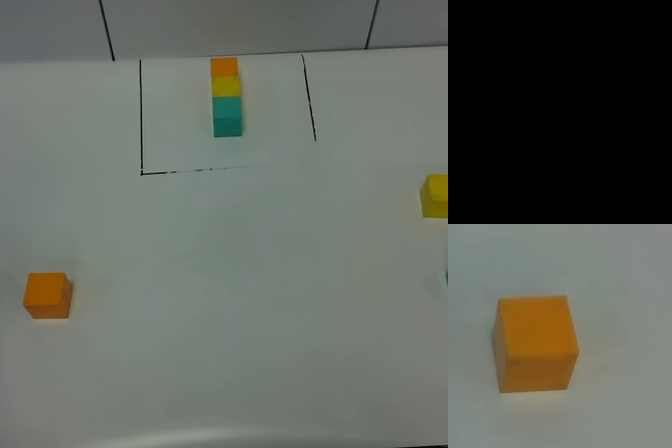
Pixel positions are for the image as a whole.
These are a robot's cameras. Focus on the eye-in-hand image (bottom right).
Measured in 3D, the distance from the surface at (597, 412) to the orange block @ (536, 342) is 0.056 m.
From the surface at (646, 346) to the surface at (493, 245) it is 0.121 m.
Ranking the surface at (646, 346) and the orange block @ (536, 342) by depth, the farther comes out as the surface at (646, 346).
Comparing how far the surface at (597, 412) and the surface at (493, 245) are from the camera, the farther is the surface at (493, 245).
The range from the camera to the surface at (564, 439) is 0.316 m.
